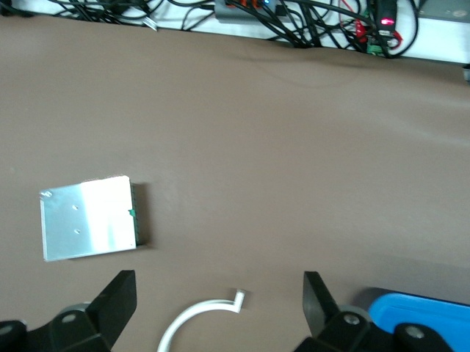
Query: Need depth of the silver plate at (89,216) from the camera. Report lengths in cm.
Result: roughly 38.6 cm
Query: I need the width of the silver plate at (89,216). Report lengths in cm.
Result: roughly 13.2 cm
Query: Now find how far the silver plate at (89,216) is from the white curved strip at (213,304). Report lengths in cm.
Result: roughly 20.6 cm
